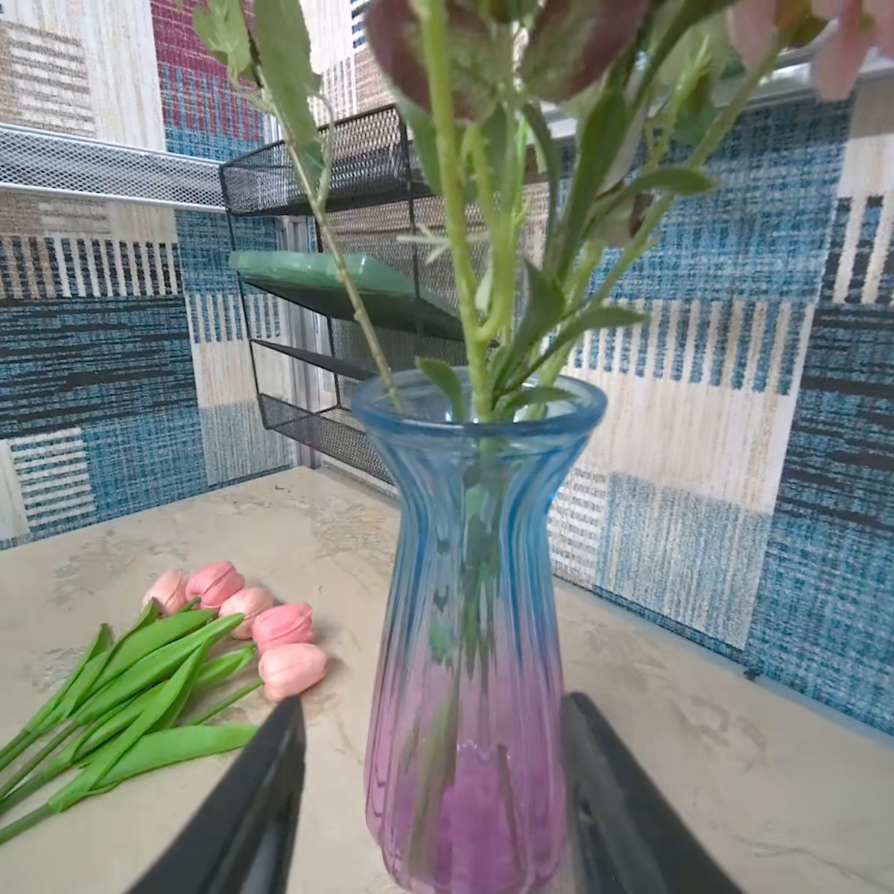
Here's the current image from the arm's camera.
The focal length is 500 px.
**Question:** Where is the large leaf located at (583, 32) located with respect to the camera? Answer as x, y, z in inches, with axes x right, y down, z forward.
**Answer:** 1.1, -2.9, 3.8

**Question:** Please determine the vector pointing from the gripper's fingertips to the pink flower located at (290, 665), with components in inches along the camera axes (x right, y down, z forward).
**Answer:** -3.9, 3.6, 9.8

